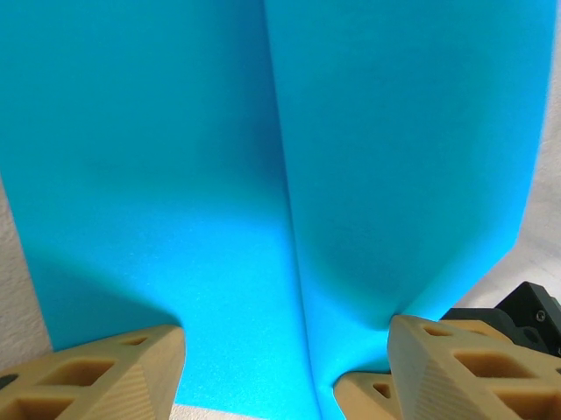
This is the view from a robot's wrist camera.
Could you check which is nearer to the camera, the spot at x=366, y=311 or the spot at x=259, y=167?
Answer:
In this photo, of the spot at x=366, y=311 and the spot at x=259, y=167, the one closer to the camera is the spot at x=259, y=167.
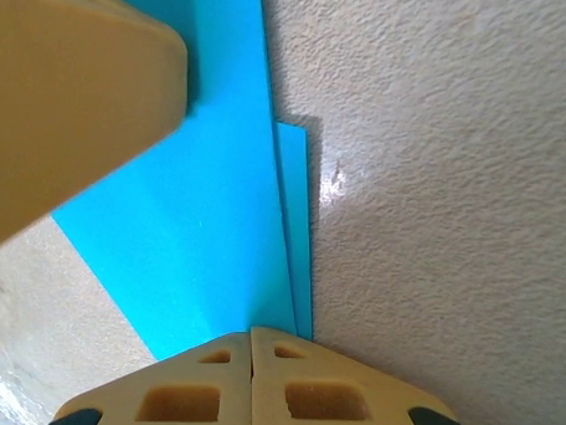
Could you check which is nearer to the camera, the spot at x=145, y=170 or the spot at x=368, y=218?
Answer:
In this photo, of the spot at x=145, y=170 and the spot at x=368, y=218, the one closer to the camera is the spot at x=368, y=218.
